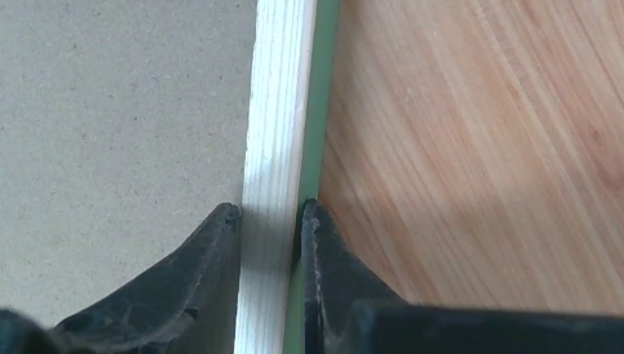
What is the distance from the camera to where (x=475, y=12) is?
132mm

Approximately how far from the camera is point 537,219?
5.45 inches

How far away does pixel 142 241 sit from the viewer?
0.166 m

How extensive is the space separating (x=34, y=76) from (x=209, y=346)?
122 mm

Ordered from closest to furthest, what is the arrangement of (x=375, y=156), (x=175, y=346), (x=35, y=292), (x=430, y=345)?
1. (x=430, y=345)
2. (x=175, y=346)
3. (x=375, y=156)
4. (x=35, y=292)

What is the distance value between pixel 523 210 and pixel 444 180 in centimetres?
2.0

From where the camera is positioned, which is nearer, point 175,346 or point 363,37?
point 175,346

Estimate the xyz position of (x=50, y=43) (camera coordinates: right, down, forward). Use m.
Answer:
(-0.079, -0.040, 0.160)

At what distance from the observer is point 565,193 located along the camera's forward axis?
135mm

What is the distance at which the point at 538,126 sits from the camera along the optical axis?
0.134 metres

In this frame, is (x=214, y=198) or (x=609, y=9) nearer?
(x=609, y=9)

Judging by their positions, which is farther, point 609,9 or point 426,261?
point 426,261

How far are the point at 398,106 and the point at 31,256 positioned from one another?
0.130 metres

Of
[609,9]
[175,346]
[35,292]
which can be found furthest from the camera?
[35,292]

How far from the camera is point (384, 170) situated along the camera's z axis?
148mm

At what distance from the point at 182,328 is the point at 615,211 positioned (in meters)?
0.109

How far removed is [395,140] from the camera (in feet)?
0.476

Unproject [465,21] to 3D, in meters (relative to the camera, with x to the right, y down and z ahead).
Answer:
(0.037, -0.038, 0.134)

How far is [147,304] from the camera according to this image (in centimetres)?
8.1

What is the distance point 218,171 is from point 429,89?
61 mm

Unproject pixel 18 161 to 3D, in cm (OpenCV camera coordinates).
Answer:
(-9.5, -0.5, 17.3)

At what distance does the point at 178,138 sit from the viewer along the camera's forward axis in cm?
15.4
